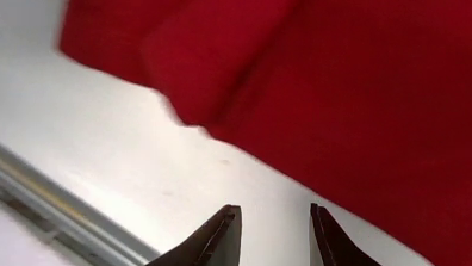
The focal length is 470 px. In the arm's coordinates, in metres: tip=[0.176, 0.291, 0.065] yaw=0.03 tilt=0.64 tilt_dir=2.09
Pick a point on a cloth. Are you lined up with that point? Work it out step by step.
Cloth: pixel (414, 41)
Going straight down, the gripper lands at: (315, 173)
Offset right in the image ≈ 0.035 m
Offset up in the image ≈ 0.054 m
Image right, in the arm's axes = (cos(yaw), sin(yaw)) = (cos(0.03), sin(0.03)) = (1.000, 0.030)
Image up, in the arm's axes = (-sin(yaw), cos(yaw)) = (-0.030, 1.000)
Move = offset right × image right + offset up × image up = 0.035 × (1.000, 0.030) + 0.054 × (-0.030, 1.000) = (0.033, 0.055) m
Goal = tip + move = (0.176, 0.291) + (0.033, 0.055) = (0.209, 0.346) m
Length of the move = √(0.033² + 0.055²) = 0.064 m
Lined up (within 0.02 m)? 0.064 ≥ 0.02, so no
